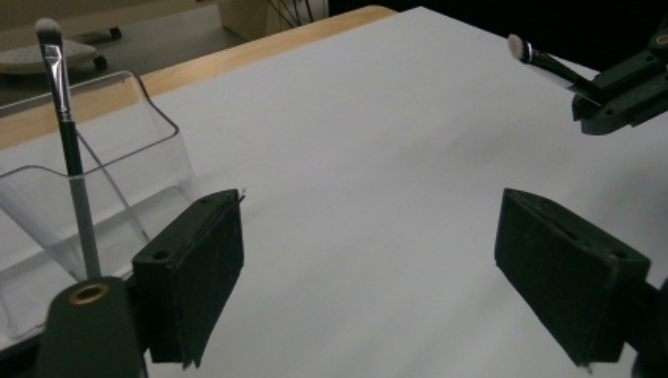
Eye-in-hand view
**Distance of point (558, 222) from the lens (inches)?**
3.0 in

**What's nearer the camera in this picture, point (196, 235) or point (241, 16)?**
point (196, 235)

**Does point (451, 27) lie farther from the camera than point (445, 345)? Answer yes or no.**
yes

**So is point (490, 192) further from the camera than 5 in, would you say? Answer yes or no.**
yes

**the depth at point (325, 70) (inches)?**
16.8 in

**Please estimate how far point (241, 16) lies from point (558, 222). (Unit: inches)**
80.0 in

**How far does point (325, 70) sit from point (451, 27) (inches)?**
10.1 in

